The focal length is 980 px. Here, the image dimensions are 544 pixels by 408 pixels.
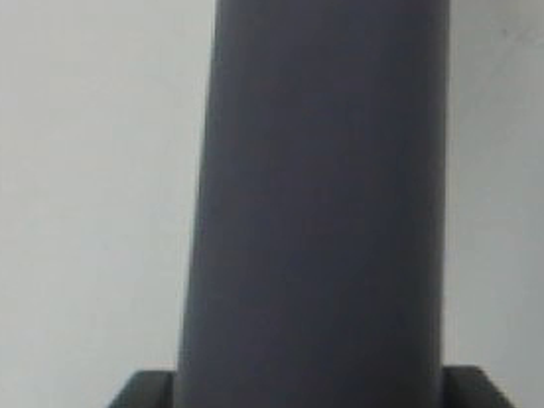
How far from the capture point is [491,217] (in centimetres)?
37.1

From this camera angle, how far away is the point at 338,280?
0.317 ft

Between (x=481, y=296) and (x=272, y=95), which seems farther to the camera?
(x=481, y=296)

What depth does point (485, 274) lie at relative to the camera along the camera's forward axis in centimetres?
37.1

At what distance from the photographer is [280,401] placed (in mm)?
95

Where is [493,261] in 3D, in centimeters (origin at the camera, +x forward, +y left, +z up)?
(37.1, -8.4, -2.2)

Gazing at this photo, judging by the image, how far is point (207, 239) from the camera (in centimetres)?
10.1

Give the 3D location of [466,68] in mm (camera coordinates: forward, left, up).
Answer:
(373, -74, 52)

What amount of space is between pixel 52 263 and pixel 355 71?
0.288 m

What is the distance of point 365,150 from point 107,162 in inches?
11.10

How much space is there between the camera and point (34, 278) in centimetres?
37.1

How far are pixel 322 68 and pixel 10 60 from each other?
294 millimetres

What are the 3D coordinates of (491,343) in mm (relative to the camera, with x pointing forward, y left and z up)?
(371, -83, -53)

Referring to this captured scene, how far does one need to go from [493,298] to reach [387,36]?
284 millimetres

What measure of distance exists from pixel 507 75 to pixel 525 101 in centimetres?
1.2

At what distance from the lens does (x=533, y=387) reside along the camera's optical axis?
371 millimetres

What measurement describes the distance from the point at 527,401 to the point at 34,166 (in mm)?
205

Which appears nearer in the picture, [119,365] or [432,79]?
[432,79]

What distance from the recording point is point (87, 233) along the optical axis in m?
0.371

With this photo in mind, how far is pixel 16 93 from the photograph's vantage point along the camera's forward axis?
1.219 ft

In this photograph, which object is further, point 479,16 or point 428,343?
point 479,16
